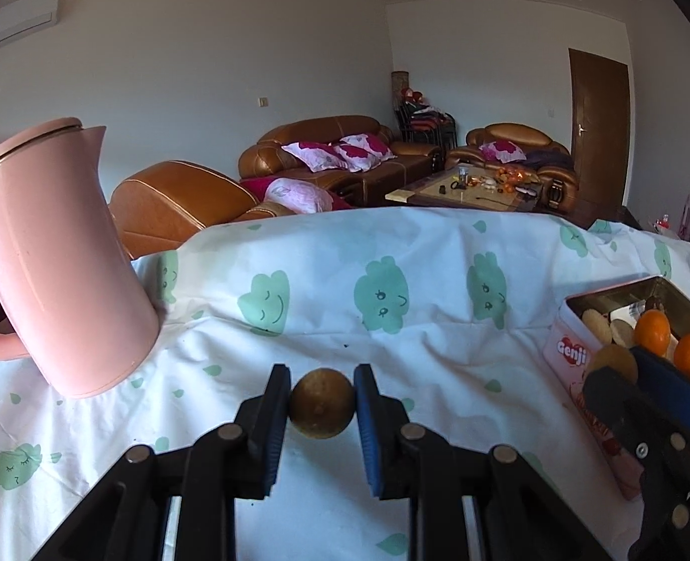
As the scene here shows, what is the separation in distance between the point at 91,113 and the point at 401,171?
2529 millimetres

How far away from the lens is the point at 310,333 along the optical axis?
239 millimetres

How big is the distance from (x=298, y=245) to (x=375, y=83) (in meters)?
4.235

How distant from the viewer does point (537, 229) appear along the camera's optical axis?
246 millimetres

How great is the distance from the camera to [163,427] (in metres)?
0.153

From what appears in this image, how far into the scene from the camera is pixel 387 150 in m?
2.980

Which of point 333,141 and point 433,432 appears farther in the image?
point 333,141

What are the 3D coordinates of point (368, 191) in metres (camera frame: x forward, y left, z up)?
(2.231, -0.180, 0.666)

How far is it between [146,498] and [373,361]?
17.5 centimetres

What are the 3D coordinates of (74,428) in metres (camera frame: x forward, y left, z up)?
(0.144, 0.206, -0.112)

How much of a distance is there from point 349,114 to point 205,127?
1.877 m

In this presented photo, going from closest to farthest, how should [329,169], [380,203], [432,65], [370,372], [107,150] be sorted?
[370,372]
[107,150]
[329,169]
[380,203]
[432,65]

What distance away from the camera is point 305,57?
100.94 inches

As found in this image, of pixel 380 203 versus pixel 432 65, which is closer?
pixel 380 203

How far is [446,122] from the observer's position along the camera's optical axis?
356.0 centimetres

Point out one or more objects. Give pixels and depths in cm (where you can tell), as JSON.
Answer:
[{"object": "round brown fruit", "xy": [322, 407], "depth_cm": 10.1}, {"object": "cloud-print tablecloth", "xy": [330, 295], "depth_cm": 25.1}, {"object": "pink kettle", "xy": [54, 260]}]

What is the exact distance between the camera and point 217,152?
218.1cm

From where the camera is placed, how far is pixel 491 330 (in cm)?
21.2
